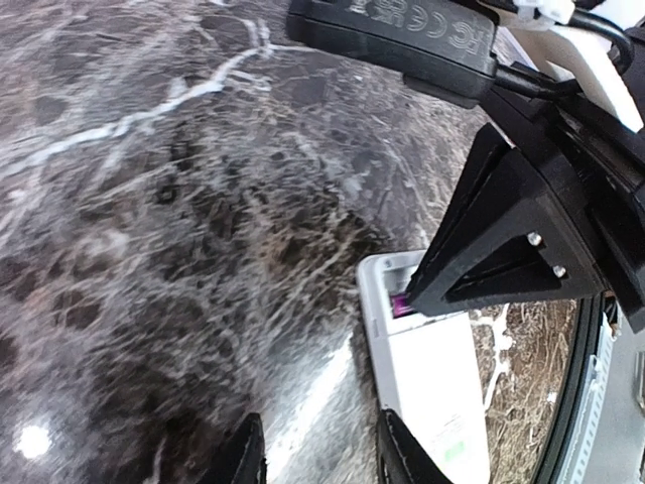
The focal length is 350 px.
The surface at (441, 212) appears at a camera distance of 195 millimeters.
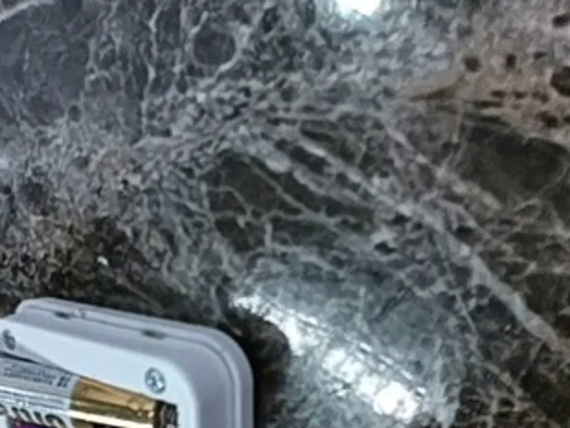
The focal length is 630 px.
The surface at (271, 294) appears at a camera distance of 93 millimeters.
